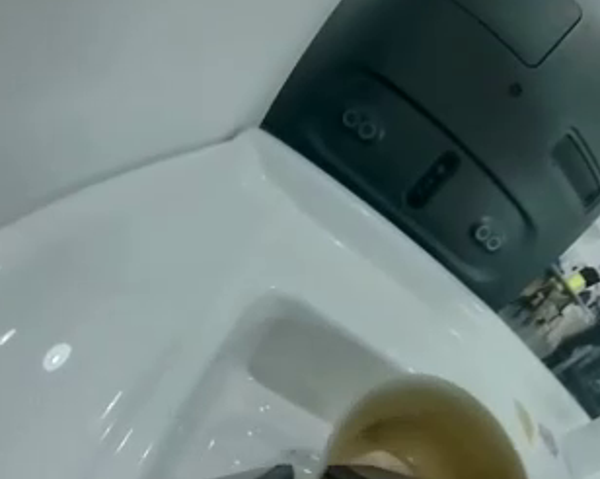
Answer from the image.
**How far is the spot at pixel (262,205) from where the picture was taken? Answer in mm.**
Around 172 mm

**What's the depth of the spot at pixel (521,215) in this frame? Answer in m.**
Around 0.361 m

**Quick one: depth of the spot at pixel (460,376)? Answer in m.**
Around 0.173 m

